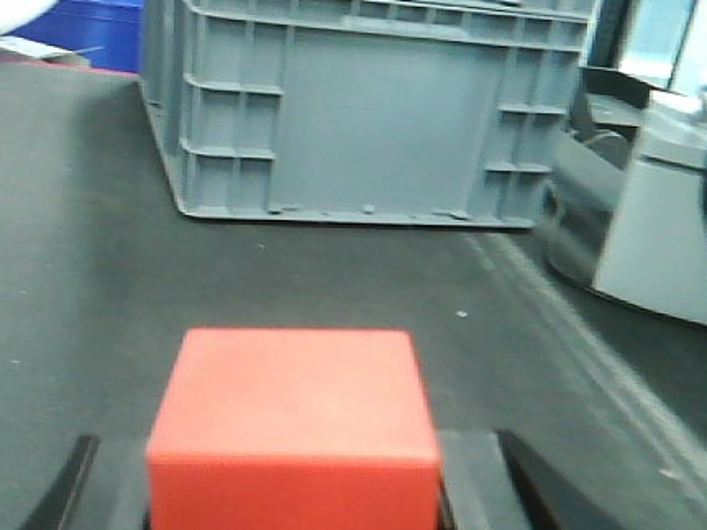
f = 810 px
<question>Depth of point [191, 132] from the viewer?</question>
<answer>727 mm</answer>
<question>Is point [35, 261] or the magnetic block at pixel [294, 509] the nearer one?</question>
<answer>The magnetic block at pixel [294, 509]</answer>
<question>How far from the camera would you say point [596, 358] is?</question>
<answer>674 mm</answer>
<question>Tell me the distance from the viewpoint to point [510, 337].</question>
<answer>686 mm</answer>
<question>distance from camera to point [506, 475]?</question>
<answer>98 mm</answer>
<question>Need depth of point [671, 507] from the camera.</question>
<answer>520 mm</answer>
